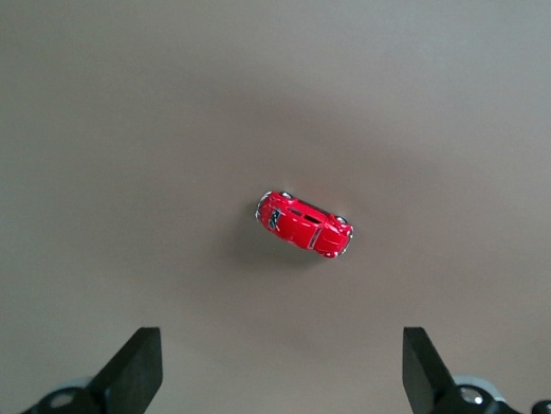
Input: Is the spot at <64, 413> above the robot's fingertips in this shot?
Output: no
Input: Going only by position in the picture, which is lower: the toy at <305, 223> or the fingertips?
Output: the fingertips
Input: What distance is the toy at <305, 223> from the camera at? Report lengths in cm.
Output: 44cm
